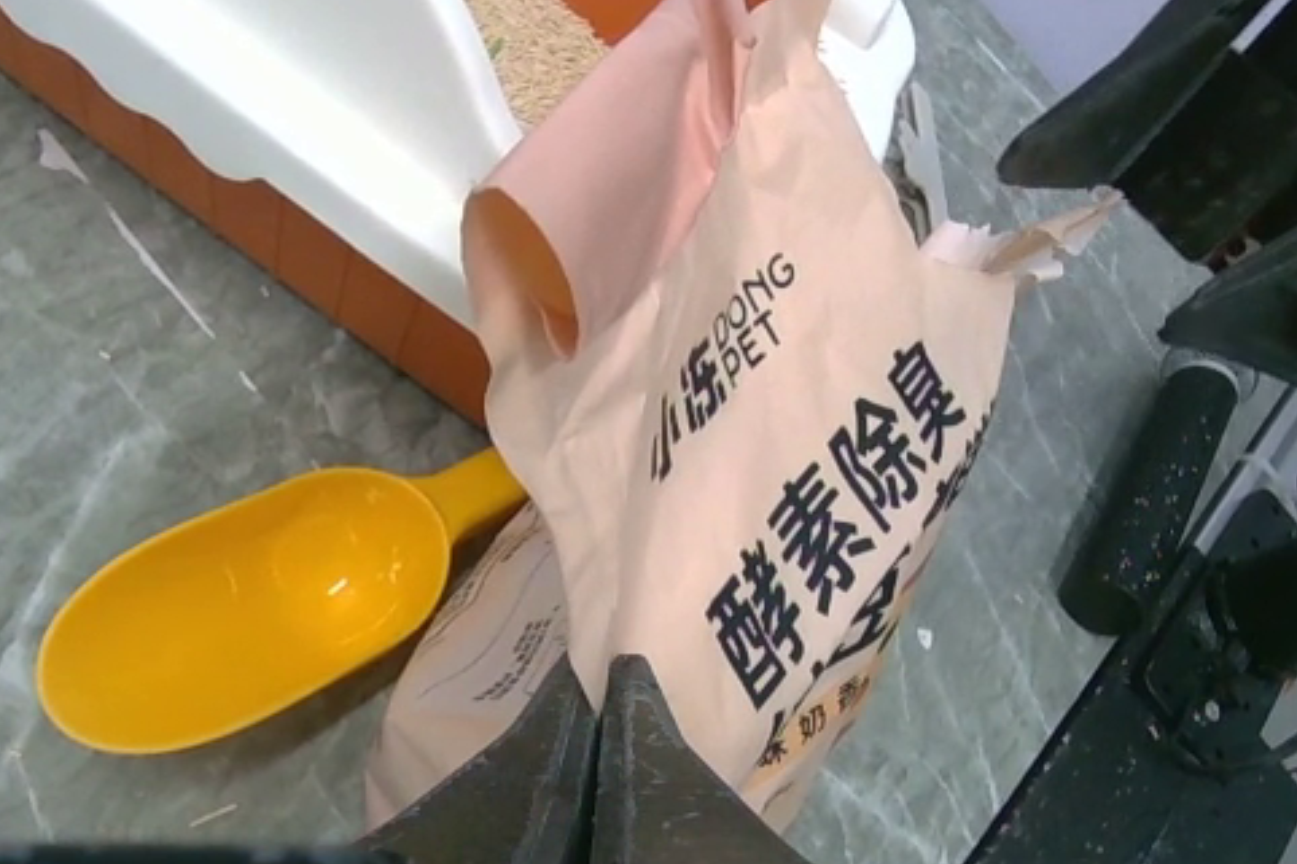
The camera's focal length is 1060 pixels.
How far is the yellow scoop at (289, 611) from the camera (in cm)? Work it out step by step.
Actual size: about 5.7 cm
Endpoints: (236, 505), (326, 685)
Size in pixels = sqrt((326 - 236)^2 + (685 - 505)^2) = 201 px
Distance = focal length * actual size / size in pixels = 1060 * 5.7 / 201 = 30.1 cm
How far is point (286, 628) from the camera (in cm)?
31.7
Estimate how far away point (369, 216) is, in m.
0.281
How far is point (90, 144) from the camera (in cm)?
37.7
